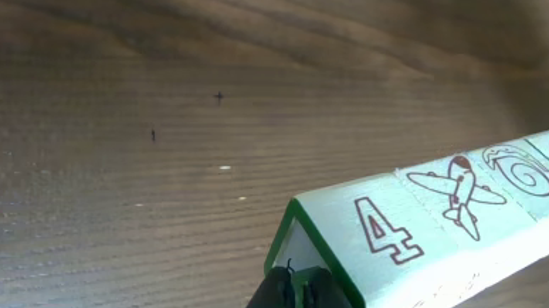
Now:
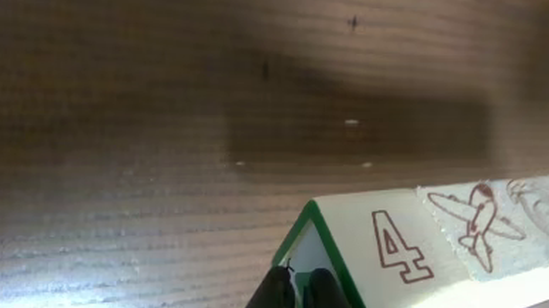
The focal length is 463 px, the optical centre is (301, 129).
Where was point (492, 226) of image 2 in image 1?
moved
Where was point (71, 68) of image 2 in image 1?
[6, 149]
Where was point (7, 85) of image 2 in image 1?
out of view
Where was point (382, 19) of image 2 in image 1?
[242, 90]
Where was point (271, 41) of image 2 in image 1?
[155, 116]
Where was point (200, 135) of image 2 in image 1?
[106, 187]
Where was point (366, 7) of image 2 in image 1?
[228, 84]
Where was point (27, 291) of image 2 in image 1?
out of view
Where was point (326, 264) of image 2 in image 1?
on the gripper
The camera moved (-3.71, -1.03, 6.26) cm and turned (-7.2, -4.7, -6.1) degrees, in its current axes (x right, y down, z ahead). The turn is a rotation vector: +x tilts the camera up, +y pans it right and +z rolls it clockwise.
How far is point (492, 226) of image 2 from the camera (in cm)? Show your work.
In image 1: it moved, so can't triangulate
Depth by eye: about 11.1 cm
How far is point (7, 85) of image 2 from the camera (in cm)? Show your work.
In image 1: out of view, so can't triangulate
Depth by eye: about 11.7 cm
